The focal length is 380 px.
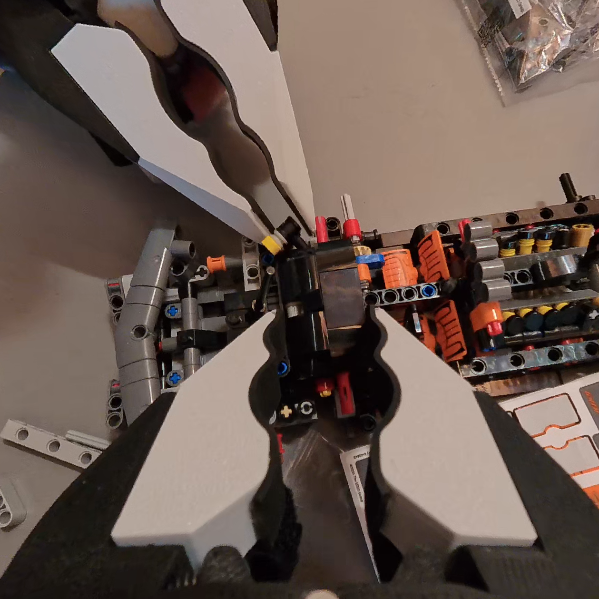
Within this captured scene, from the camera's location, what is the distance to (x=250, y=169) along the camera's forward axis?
233 millimetres

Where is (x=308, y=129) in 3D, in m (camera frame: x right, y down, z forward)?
(0.007, -0.097, 0.241)

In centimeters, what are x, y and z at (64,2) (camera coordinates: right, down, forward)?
(-7.9, -9.9, 15.3)

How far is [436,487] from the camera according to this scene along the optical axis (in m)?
0.064

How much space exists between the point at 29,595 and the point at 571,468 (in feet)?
0.589

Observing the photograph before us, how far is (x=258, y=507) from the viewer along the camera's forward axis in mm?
66

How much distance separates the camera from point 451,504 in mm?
61

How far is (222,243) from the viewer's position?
8.45 inches

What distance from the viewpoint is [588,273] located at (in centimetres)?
16.7

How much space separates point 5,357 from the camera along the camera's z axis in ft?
0.649

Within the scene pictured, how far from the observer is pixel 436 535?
0.190 feet

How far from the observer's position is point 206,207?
6.56 inches

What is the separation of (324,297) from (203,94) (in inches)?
4.63

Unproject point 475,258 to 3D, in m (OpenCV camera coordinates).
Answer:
(0.065, -0.014, 0.137)
